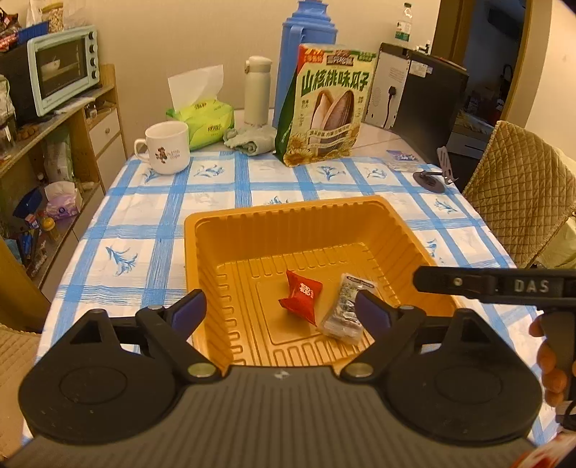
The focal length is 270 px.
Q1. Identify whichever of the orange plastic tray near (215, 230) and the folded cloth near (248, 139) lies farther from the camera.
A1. folded cloth

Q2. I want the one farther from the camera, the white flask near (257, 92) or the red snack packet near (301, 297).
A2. white flask

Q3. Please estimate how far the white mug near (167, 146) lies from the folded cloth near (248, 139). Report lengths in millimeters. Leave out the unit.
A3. 173

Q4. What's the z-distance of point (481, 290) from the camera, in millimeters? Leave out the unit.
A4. 120

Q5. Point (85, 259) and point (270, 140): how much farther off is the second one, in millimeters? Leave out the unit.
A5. 245

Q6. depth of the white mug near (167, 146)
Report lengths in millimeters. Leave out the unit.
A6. 432

